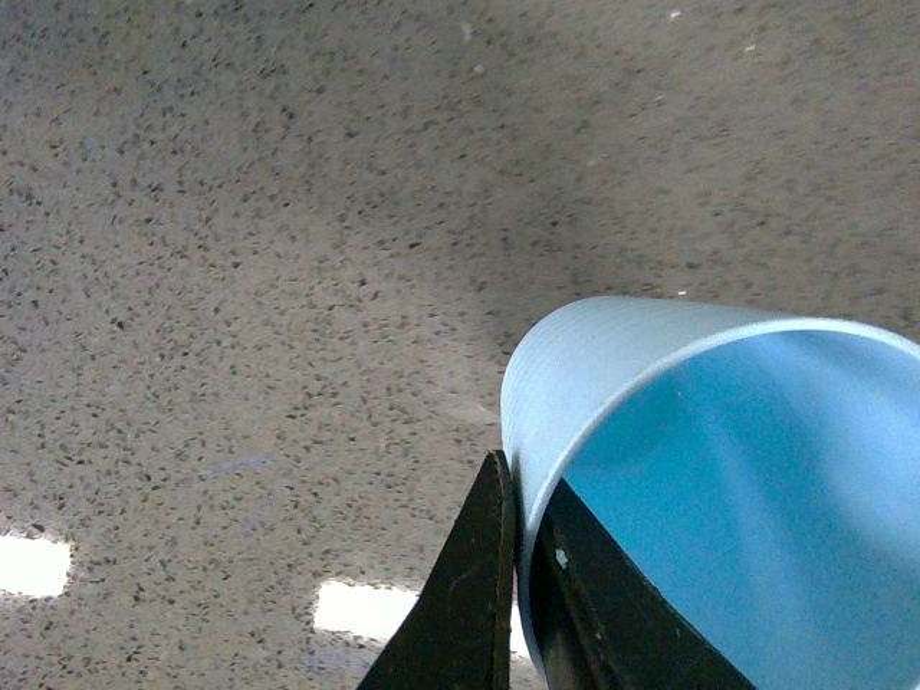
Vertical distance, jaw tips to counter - 99mm
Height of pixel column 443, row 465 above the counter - 0mm
